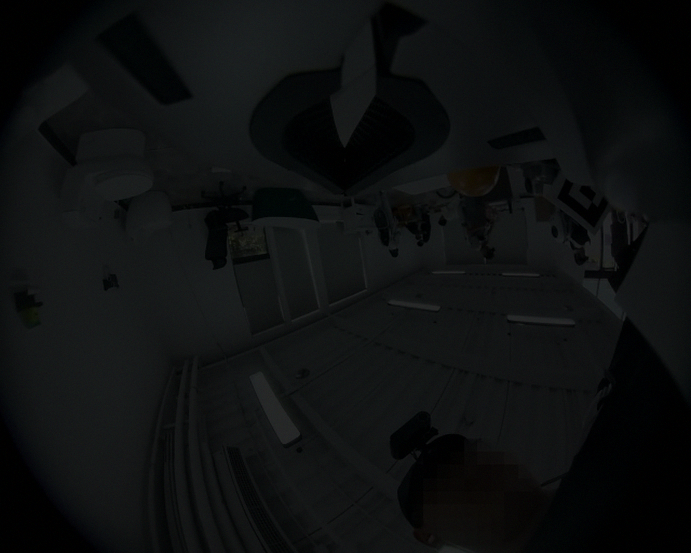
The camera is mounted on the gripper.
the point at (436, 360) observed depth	1.92 metres
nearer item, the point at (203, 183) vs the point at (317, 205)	the point at (203, 183)
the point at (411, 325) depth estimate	3.04 metres
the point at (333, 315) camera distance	3.62 metres
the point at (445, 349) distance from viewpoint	1.90 metres
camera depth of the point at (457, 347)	2.09 metres
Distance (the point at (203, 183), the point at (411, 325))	4.13 metres
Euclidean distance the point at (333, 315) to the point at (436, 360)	2.29 metres
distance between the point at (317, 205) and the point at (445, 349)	3.61 metres
